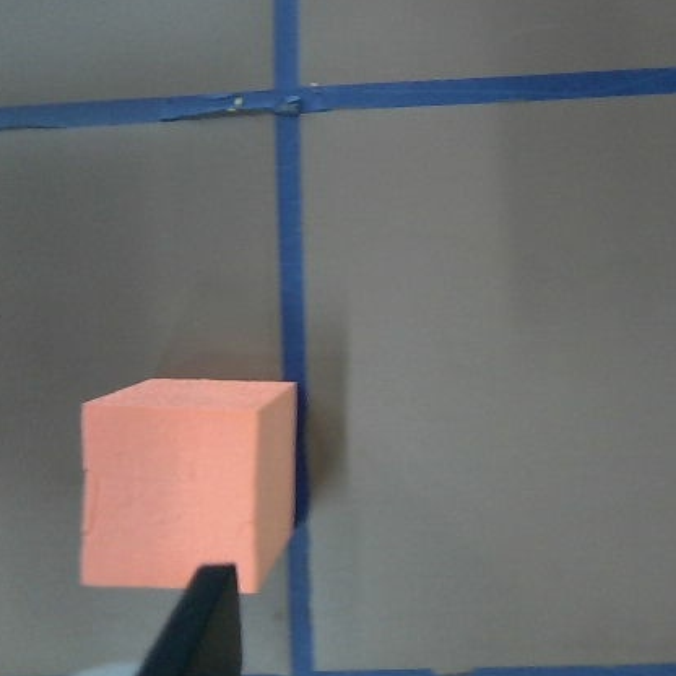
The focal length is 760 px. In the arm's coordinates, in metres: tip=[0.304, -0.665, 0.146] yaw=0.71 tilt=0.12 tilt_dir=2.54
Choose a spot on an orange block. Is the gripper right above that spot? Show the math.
Orange block: at (186, 481)
Where the gripper would land: (452, 451)
Gap right in the picture ~ -0.089 m
Gap up in the picture ~ 0.003 m
Picture right, in the arm's axes = (cos(yaw), sin(yaw)) = (cos(0.71), sin(0.71)) = (0.758, 0.652)
Picture up, in the arm's axes = (-sin(yaw), cos(yaw)) = (-0.652, 0.758)
Move = gap right * picture right + gap up * picture up = -0.089 * (0.758, 0.652) + 0.003 * (-0.652, 0.758) = (-0.069, -0.056) m
Target = tip + move = (0.304, -0.665) + (-0.069, -0.056) = (0.235, -0.721) m
Distance to move = sqrt((-0.069)**2 + (-0.056)**2) = 0.089 m
Lined up (within 0.02 m)? 0.089 >= 0.02, so no
